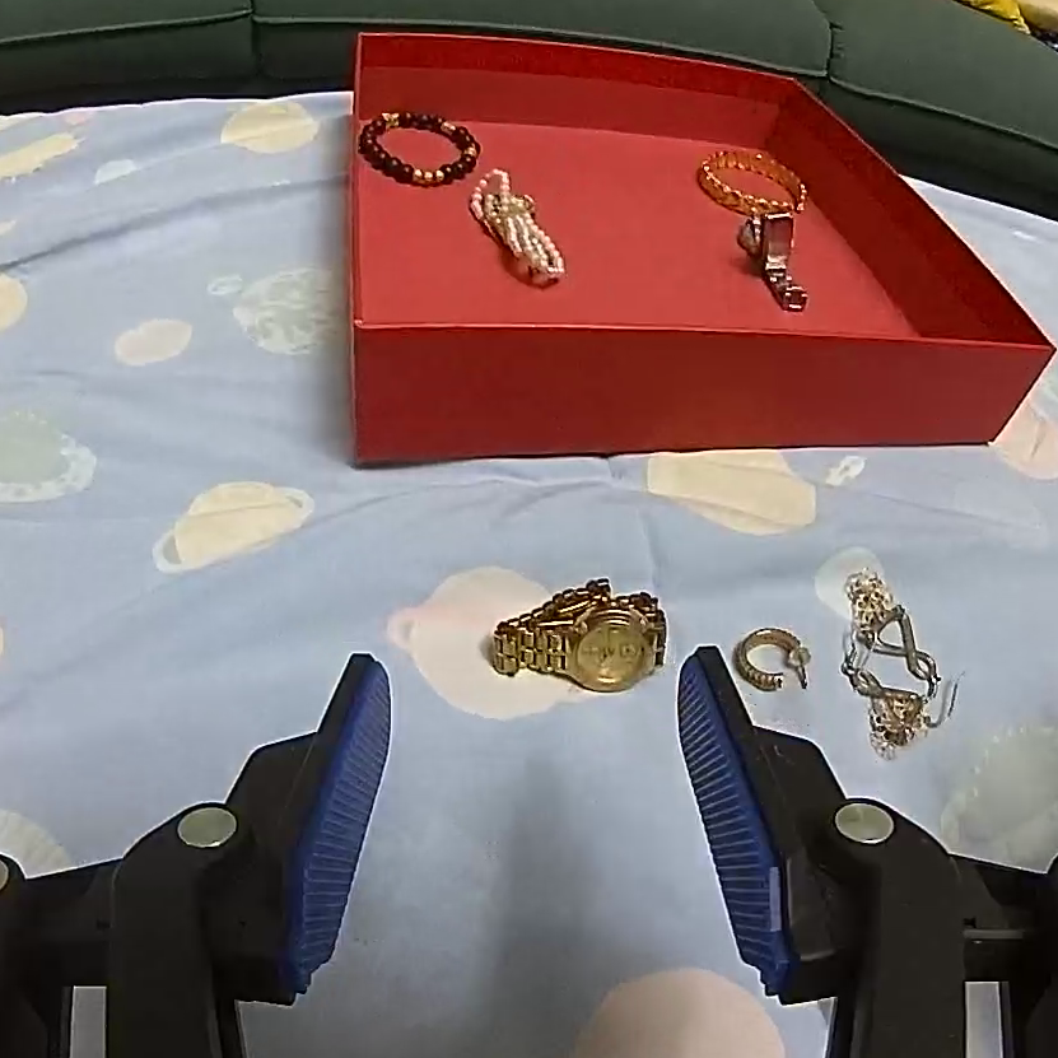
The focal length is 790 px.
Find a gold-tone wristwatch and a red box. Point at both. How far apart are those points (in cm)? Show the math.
Gold-tone wristwatch: pixel (599, 638), depth ≈ 19.2 cm
Red box: pixel (662, 345), depth ≈ 20.4 cm
Offset across the image ≈ 7.6 cm
Depth offset = 20.4 - 19.2 = 1.2 cm
Total distance = √(offset across the image² + depth offset²) = √(7.6² + 1.2²) = 7.7 cm
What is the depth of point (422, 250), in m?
0.29
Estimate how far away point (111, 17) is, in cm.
69.9
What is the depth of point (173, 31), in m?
0.73
